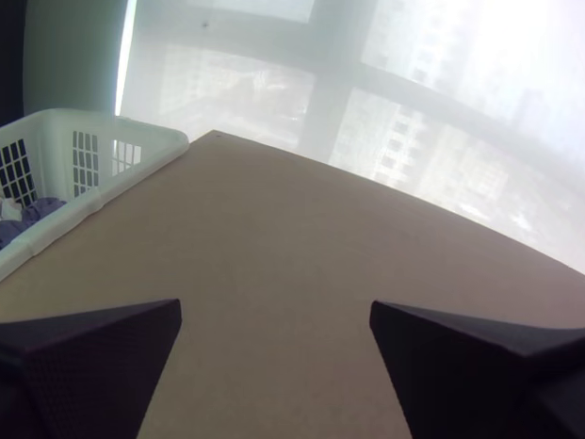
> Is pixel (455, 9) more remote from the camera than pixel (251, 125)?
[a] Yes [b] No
b
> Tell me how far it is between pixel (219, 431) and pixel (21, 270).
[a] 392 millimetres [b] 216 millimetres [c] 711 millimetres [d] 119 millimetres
b
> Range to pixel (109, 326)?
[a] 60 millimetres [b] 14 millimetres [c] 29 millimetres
a
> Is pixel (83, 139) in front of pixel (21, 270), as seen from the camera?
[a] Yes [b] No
b
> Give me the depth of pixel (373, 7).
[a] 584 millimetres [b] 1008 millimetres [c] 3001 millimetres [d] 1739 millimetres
a
